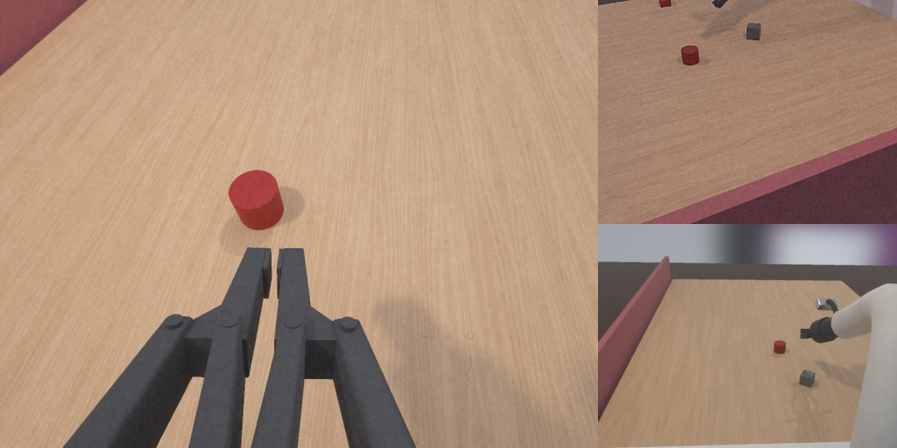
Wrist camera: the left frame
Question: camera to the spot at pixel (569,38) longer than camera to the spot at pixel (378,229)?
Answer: Yes.

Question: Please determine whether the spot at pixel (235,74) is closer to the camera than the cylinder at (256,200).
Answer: No.

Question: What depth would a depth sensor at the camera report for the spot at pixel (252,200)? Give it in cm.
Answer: 24.0 cm.

